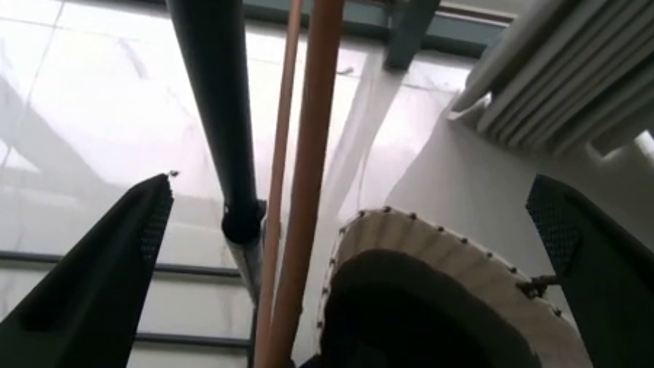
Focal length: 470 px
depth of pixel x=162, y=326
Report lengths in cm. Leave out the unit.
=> 96.8
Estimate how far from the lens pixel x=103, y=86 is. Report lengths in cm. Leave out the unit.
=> 109.7
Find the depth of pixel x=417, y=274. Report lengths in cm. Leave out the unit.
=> 77.5
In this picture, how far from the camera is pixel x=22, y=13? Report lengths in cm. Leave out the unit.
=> 111.8
